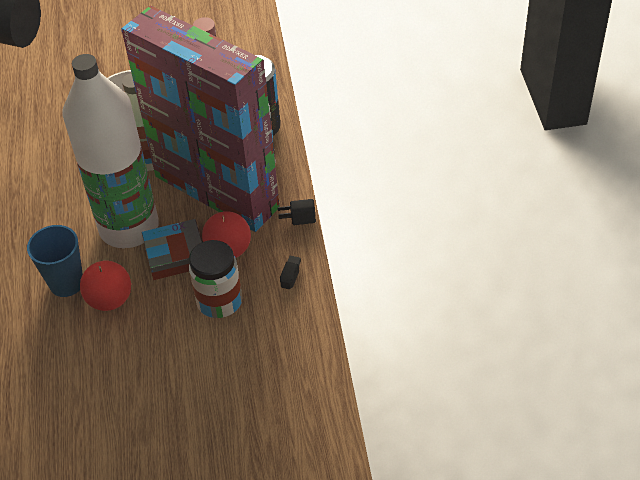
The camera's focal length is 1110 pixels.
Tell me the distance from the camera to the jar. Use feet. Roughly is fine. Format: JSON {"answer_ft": 5}
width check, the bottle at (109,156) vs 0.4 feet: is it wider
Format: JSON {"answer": false}
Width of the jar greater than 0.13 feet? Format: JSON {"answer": true}
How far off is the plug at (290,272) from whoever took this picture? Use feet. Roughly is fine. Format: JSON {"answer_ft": 5}
